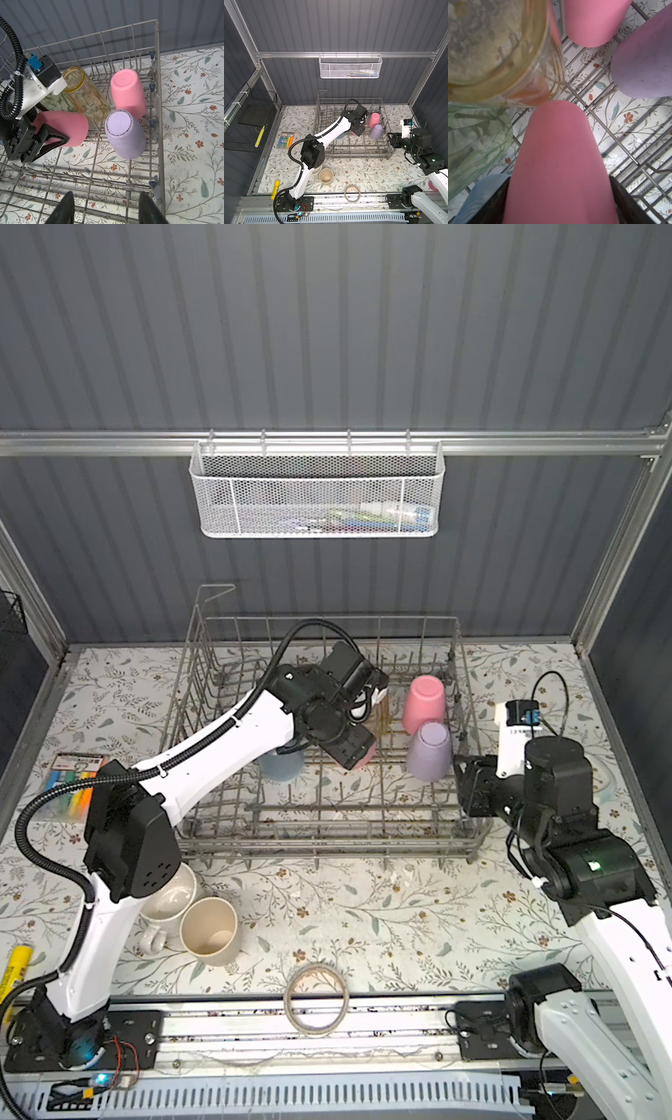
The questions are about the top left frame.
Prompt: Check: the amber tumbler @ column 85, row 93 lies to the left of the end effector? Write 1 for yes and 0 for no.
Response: 1

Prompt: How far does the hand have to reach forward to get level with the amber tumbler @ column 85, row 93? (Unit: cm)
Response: Roughly 21.5 cm.

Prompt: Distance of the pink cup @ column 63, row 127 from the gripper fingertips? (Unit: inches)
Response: Something like 7.8 in.

